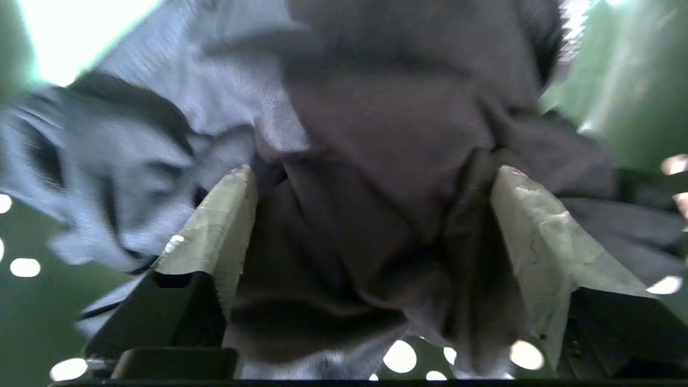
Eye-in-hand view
The real-world distance between the spot at [566, 32] and the spot at [153, 79] is approximately 17 centimeters.
Measured from the camera, the spot at [153, 79] is 14 centimeters away.
The spot at [117, 276] sits 16 centimeters from the camera.
